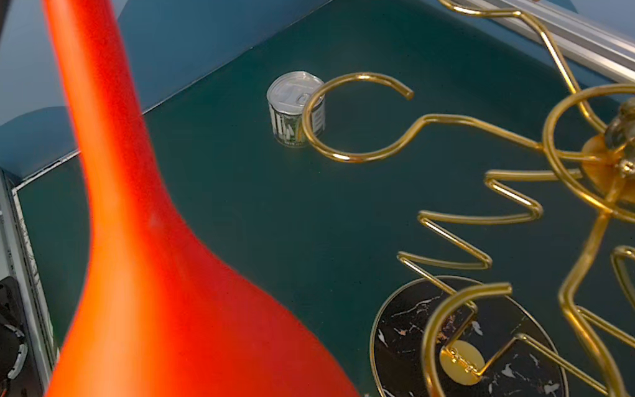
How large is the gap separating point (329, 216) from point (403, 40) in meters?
0.32

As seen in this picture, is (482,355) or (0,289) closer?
(482,355)

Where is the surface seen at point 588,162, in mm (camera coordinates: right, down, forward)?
(110, -15, 212)

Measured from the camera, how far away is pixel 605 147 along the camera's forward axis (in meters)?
0.21

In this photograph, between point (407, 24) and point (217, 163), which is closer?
point (217, 163)

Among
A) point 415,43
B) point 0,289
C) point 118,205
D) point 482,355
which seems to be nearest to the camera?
point 118,205

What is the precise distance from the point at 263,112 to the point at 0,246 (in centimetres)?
42.4

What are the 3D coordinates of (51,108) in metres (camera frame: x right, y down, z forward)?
(-0.428, -0.138, 0.598)

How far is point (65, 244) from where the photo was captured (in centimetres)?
51.4

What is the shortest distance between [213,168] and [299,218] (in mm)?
144

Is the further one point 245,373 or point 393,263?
point 393,263

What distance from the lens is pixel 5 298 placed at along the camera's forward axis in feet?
1.46

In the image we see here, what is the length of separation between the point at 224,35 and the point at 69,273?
45.6 centimetres

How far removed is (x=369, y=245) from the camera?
51.0 cm

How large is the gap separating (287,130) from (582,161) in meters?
0.39

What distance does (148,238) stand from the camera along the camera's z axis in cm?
6.1

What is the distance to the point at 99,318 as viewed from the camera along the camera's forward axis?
0.196 feet

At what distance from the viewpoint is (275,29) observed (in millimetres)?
781

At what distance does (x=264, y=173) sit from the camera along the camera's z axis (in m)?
0.57

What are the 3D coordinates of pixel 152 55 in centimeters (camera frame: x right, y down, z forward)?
(-27.6, -22.6, 65.4)

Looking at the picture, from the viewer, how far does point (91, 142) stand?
0.06 metres

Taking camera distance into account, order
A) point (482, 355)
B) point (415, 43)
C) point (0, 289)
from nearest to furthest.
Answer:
point (482, 355)
point (0, 289)
point (415, 43)

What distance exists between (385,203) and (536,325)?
0.591 ft
